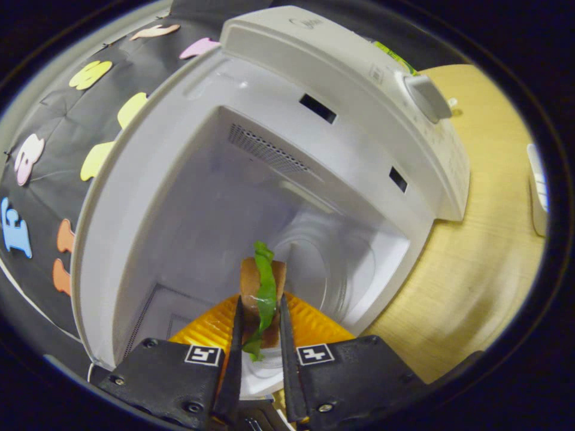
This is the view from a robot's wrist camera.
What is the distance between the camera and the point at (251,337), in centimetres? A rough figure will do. 10
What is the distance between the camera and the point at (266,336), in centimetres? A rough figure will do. 10
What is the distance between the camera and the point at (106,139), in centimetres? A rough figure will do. 31
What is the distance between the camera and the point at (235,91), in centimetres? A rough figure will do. 7
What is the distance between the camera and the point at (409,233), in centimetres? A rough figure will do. 14
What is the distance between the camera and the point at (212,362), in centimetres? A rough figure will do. 5
